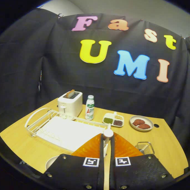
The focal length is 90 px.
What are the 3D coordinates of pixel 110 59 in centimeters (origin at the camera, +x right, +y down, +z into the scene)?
(14.7, -42.9, 86.2)

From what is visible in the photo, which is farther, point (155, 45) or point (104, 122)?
point (155, 45)

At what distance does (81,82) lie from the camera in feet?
3.169

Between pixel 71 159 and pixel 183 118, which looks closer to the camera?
pixel 71 159

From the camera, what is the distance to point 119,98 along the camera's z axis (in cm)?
93.4

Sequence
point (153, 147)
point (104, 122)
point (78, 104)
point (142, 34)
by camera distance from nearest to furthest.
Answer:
point (153, 147), point (104, 122), point (78, 104), point (142, 34)

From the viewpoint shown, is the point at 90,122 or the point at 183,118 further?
the point at 183,118

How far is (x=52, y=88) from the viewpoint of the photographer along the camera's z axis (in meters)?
1.036

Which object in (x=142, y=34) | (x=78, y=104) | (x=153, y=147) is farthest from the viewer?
(x=142, y=34)

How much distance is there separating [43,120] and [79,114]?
0.291 metres

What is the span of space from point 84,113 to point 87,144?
62.3 cm

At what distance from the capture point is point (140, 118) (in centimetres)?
64.5

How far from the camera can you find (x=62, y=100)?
539 millimetres

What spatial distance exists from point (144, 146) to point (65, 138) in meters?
0.421

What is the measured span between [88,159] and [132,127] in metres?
0.590

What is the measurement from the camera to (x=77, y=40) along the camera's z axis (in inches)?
33.85

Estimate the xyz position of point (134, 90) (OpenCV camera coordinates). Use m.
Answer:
(0.408, -0.060, 0.884)

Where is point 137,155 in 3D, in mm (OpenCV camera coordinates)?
(39, 71, 64)

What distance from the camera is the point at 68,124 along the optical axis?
0.523 m

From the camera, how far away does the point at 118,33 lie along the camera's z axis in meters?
0.771

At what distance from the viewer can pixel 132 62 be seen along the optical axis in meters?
0.827

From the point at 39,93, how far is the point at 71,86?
481 millimetres

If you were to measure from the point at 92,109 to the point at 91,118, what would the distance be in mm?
79
